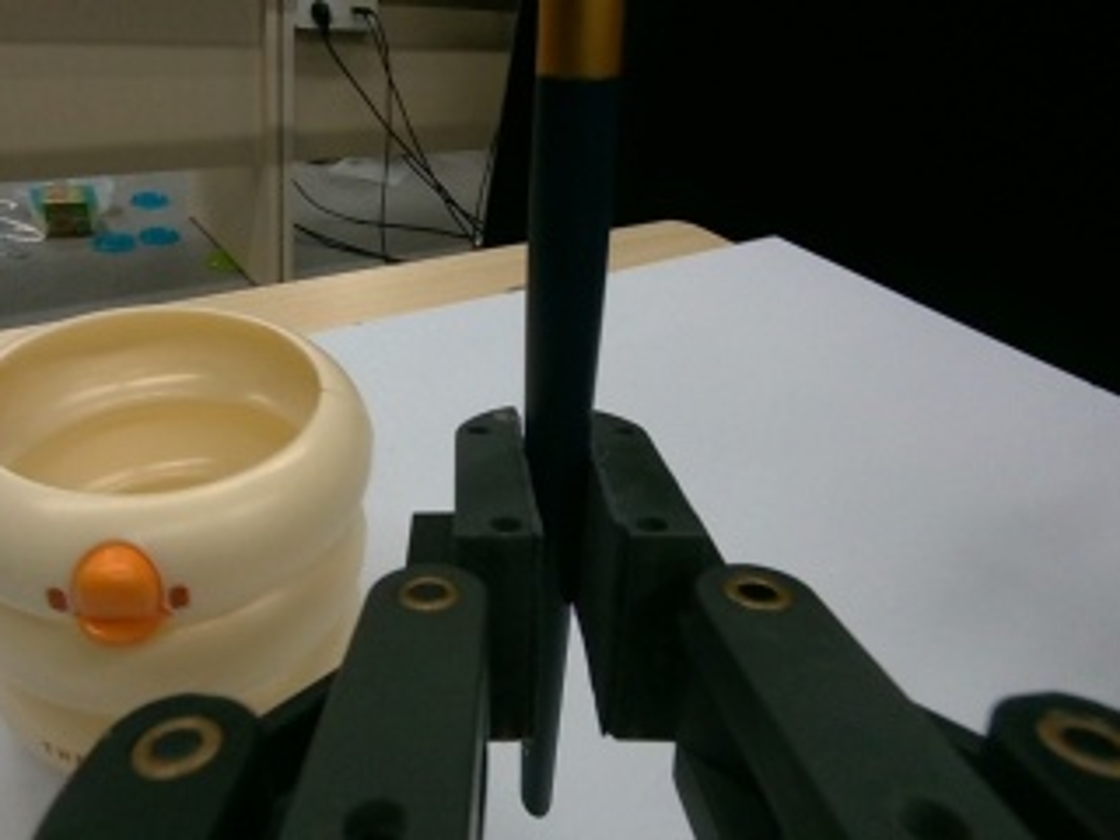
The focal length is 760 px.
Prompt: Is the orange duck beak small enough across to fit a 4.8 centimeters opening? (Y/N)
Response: Y

